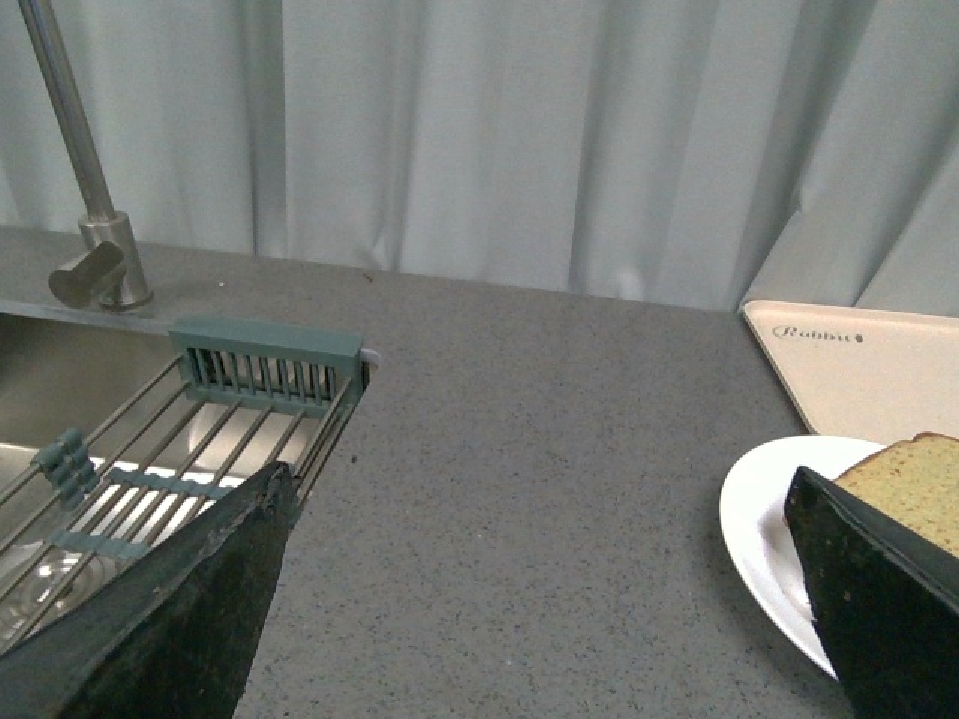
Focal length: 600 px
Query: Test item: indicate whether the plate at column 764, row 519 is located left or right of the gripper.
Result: Right.
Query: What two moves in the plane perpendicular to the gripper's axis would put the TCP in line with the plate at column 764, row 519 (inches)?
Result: 7.2 inches to the right, 8.7 inches down.
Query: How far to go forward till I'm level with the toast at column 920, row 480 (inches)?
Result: About 8.1 inches.
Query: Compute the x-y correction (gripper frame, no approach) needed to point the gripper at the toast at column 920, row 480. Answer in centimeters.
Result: 26.6 centimeters to the right, 17.9 centimeters down.
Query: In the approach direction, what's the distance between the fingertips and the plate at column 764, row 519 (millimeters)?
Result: About 217 millimeters.
